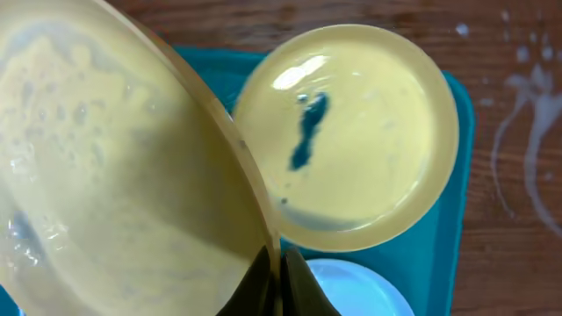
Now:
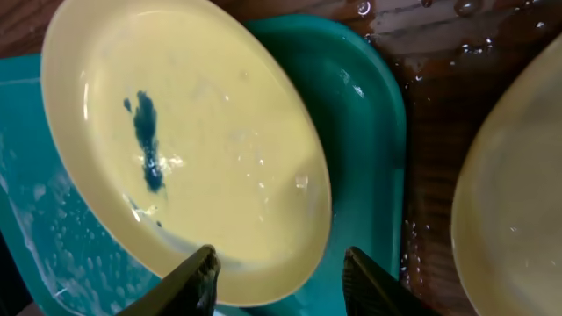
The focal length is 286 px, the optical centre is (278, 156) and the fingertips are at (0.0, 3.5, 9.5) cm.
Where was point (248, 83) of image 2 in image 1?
[404, 96]
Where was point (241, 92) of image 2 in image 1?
[398, 101]
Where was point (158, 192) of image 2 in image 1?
[298, 170]
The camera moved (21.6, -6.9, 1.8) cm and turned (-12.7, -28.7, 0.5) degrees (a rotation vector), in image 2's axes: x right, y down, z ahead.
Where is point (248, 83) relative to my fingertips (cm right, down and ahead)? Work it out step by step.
Same point in image 1: (404, 96)
Lens distortion: small
Corrected for the turn = (404, 96) rotated by (12.7, 28.7, -0.5) degrees = (683, -34)
Parallax in x = 683 − 248 = 435 px
Pixels from centre = 683 − 278 = 405 px
Depth = (focal length × move right − pixels from centre × move ahead) ÷ parallax = (286 × 21.6 − 405 × 1.8) ÷ 435 = (6177.6 − 729) ÷ 435 = 5448.6 ÷ 435 = 12.5 cm
Right of the camera = (x − centre x) × depth ÷ focal length = (248 − 278) × 12.5 ÷ 286 = -1.3 cm
Down from the camera = (y − centre y) × depth ÷ focal length = (83 − 156) × 12.5 ÷ 286 = -3.2 cm
Offset = (right, down, depth) − fingertips = (-1.3, -3.2, 12.5) − (0.0, 3.5, 9.5) = (-1.3, -6.7, 3.0) cm
Would closing now pinch that exact spot? no
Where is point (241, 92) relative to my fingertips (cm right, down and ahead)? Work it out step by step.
Same point in image 1: (398, 101)
Lens distortion: small
Corrected for the turn = (398, 101) rotated by (12.7, 28.7, -0.5) degrees = (666, -22)
Parallax in x = 666 − 241 = 425 px
Pixels from centre = 666 − 278 = 388 px
Depth = (focal length × move right − pixels from centre × move ahead) ÷ parallax = (286 × 21.6 − 388 × 1.8) ÷ 425 = (6177.6 − 698.4) ÷ 425 = 5479.2 ÷ 425 = 12.9 cm
Right of the camera = (x − centre x) × depth ÷ focal length = (241 − 278) × 12.9 ÷ 286 = -1.7 cm
Down from the camera = (y − centre y) × depth ÷ focal length = (92 − 156) × 12.9 ÷ 286 = -2.9 cm
Offset = (right, down, depth) − fingertips = (-1.7, -2.9, 12.9) − (0.0, 3.5, 9.5) = (-1.7, -6.4, 3.4) cm
Would closing now pinch that exact spot? no
